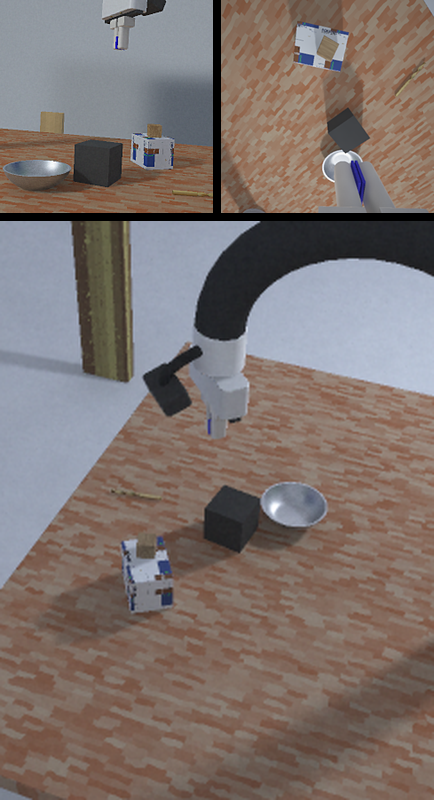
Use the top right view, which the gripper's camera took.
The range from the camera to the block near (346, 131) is 27.8 cm.
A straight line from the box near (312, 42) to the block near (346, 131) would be 17.2 cm long.
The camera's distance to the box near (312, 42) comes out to 23.8 cm.
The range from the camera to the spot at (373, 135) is 35.3 cm.
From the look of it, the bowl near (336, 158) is 36.0 cm from the camera.
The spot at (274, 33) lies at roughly 29.0 cm from the camera.
